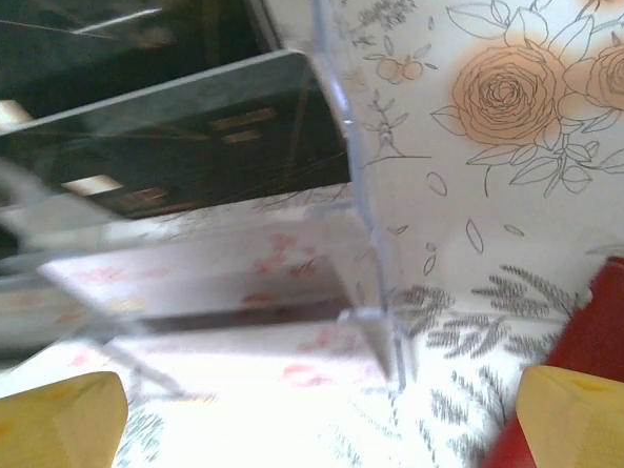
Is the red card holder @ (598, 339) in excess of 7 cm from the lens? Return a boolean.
True
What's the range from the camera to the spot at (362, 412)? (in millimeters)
156 mm.
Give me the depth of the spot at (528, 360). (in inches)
5.6 in.
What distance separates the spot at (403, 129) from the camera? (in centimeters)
16.7 cm.
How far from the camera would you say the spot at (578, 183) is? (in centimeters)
14.5 cm.
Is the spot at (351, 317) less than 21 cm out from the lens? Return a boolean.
True
